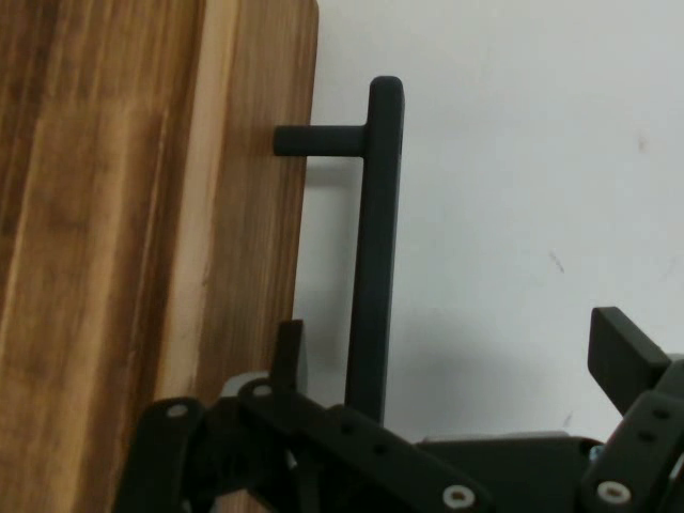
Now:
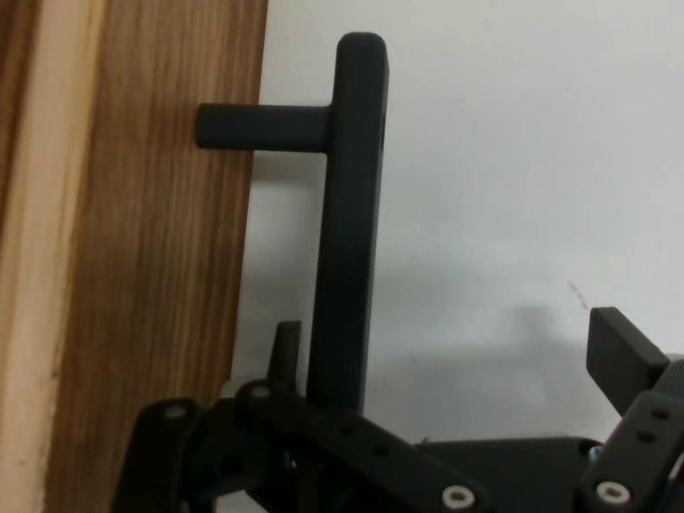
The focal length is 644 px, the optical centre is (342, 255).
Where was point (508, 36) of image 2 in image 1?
[502, 79]
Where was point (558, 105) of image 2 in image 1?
[539, 126]
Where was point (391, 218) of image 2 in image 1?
[419, 210]
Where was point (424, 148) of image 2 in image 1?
[442, 159]
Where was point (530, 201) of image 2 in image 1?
[520, 195]
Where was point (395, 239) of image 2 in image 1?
[422, 225]
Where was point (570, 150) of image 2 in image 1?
[548, 158]
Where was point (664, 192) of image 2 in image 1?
[616, 187]
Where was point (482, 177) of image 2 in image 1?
[485, 179]
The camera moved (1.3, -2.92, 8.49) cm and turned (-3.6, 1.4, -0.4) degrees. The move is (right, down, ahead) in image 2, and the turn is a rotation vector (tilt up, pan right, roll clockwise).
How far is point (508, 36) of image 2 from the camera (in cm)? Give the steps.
Match in image 1: (502, 79)
Lens distortion: small
Corrected for the turn = (502, 79) rotated by (3.6, -1.4, 0.4) degrees = (490, 37)
Parallax in x = 490 - 508 = -18 px
Pixels from centre = 490 - 342 = 148 px
Depth = (focal length · move right - pixels from centre · move ahead) / parallax = (644 · 1.3 - 148 · 8.49) / (-18) = (837.2 - 1256.52) / (-18) = -419.32 / (-18) = 23.3 cm
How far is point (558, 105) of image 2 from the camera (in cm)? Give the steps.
Match in image 1: (539, 126)
Lens distortion: small
Corrected for the turn = (539, 126) rotated by (3.6, -1.4, 0.4) degrees = (526, 86)
Parallax in x = 526 - 558 = -32 px
Pixels from centre = 526 - 342 = 184 px
Depth = (focal length · move right - pixels from centre · move ahead) / parallax = (644 · 1.3 - 184 · 8.49) / (-32) = (837.2 - 1562.16) / (-32) = -724.96 / (-32) = 22.7 cm
